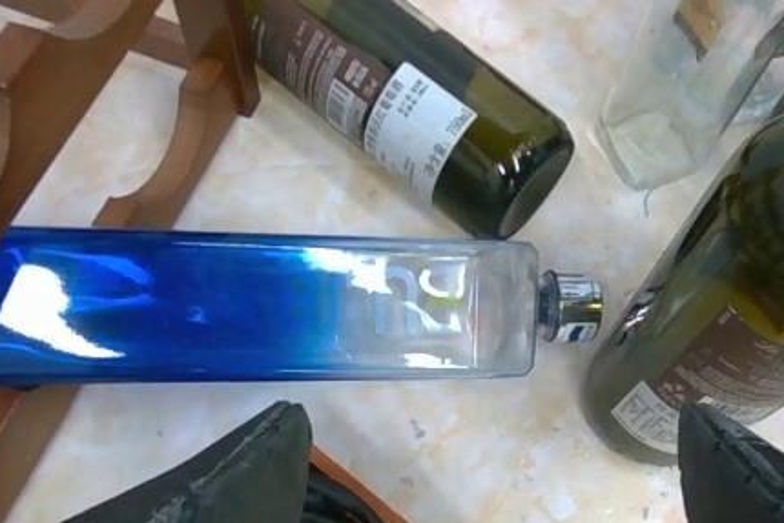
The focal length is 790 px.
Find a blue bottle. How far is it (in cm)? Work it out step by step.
Location: (93, 307)
Edges: (255, 235), (255, 379)
Apparent size = 379 - 235 = 144 px
True size ≈ 5.8 cm
Depth = focal length * true size / apparent size = 790 * 5.8 / 144 = 31.8 cm
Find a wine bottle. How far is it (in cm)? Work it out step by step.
Location: (389, 79)
Edges: (339, 130), (428, 16)
Apparent size = sqrt((428 - 339)^2 + (130 - 16)^2) = 145 px
True size ≈ 7.1 cm
Depth = focal length * true size / apparent size = 790 * 7.1 / 145 = 38.7 cm
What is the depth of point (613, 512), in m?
0.38
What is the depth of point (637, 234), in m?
0.44
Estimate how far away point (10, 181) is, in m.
0.26
